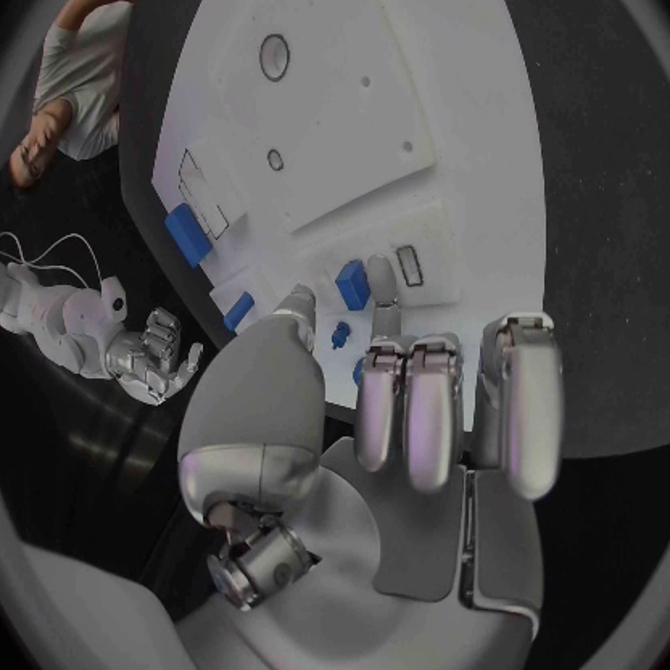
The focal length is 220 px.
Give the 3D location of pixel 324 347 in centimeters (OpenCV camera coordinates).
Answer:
(-1.2, 1.1, 24.2)

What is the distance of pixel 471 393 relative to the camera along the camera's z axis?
0.549ft

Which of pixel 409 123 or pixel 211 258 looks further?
pixel 211 258

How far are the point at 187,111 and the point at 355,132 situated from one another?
168 millimetres

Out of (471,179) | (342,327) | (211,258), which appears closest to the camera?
(471,179)

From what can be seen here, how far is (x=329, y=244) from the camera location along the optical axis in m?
0.135

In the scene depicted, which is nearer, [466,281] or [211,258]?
[466,281]

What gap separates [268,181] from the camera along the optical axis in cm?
12.5

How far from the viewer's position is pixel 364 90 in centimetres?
6.9

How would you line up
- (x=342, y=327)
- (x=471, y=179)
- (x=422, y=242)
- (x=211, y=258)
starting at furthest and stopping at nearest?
(x=211, y=258), (x=342, y=327), (x=422, y=242), (x=471, y=179)

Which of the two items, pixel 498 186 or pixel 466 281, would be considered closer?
pixel 498 186

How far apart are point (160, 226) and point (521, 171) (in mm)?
488

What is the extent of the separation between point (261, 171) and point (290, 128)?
3.7cm

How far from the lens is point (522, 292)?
0.304 feet

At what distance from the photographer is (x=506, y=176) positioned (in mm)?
66

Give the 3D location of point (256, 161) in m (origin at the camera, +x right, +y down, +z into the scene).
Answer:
(-0.053, -0.091, 0.119)

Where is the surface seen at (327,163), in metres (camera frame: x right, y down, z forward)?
(-0.005, -0.073, 0.100)

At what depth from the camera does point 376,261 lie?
0.121m

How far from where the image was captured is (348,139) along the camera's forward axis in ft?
0.283

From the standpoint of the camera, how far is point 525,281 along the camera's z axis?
3.47 inches

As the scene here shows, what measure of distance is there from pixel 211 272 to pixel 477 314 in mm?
316

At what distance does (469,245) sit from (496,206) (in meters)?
0.023

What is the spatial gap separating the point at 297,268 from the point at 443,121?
0.129 m
